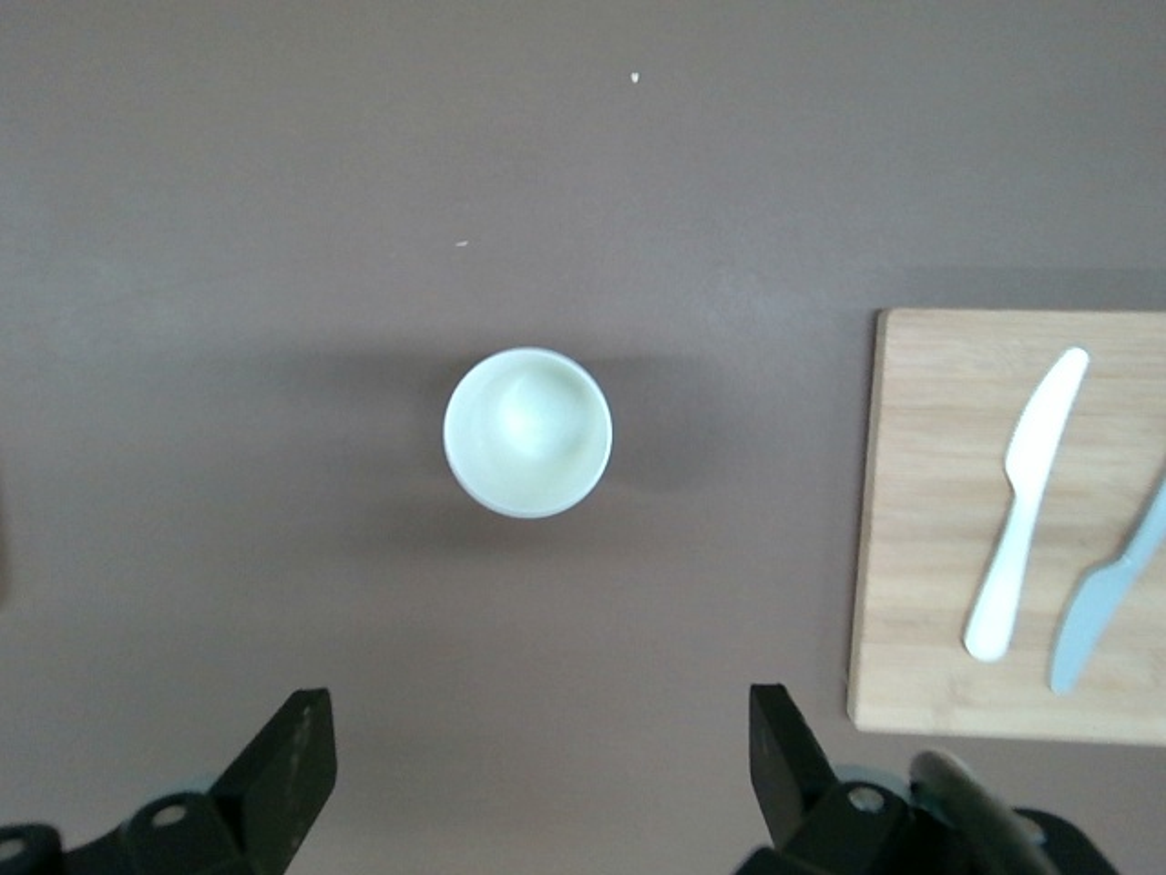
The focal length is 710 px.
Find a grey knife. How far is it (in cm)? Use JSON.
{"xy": [1112, 600], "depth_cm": 37.9}
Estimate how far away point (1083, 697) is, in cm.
39.0
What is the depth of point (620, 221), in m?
0.381
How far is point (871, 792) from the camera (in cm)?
10.4
